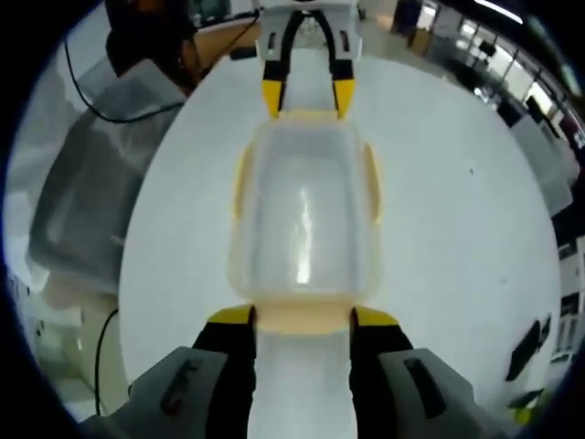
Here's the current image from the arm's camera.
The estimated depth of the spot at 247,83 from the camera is 333 millimetres.
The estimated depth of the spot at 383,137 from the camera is 265 millimetres.
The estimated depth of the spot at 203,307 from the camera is 175 millimetres.
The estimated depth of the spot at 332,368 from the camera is 153 millimetres.
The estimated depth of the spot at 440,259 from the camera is 194 millimetres.
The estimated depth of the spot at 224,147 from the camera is 256 millimetres.
